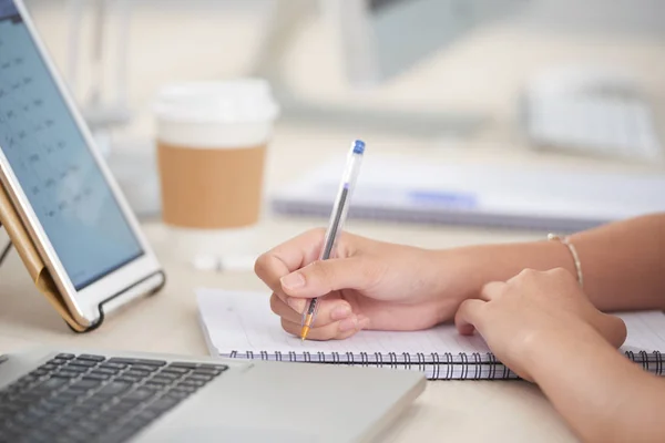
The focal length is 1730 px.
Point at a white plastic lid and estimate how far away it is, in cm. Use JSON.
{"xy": [217, 102], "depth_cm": 129.2}
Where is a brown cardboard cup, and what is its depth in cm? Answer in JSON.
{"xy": [213, 161], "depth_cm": 130.2}
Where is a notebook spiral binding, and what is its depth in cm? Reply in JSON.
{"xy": [399, 362], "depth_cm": 106.3}
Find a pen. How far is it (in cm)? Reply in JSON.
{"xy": [336, 222], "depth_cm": 110.2}
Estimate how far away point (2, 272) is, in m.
1.259
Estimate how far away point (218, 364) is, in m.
1.011
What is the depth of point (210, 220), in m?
1.315
